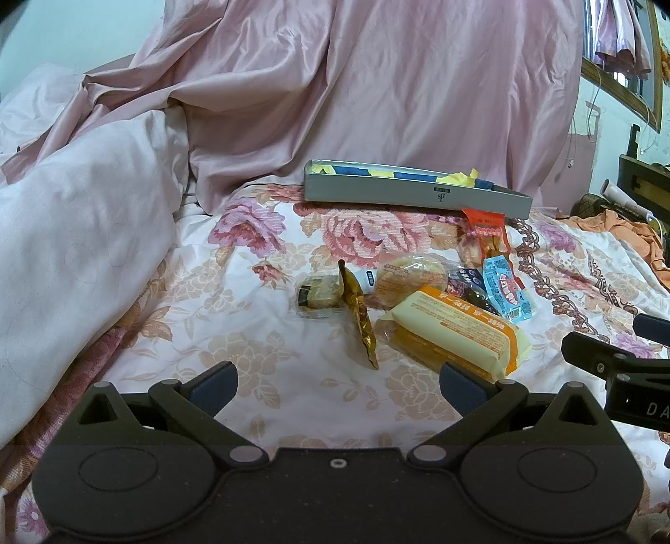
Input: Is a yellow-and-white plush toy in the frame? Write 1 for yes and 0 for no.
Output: 0
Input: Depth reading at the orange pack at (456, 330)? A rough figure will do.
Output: 24 cm
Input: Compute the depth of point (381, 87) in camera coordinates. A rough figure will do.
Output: 59 cm
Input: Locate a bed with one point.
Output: (260, 376)
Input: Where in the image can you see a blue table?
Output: There isn't a blue table in this view.
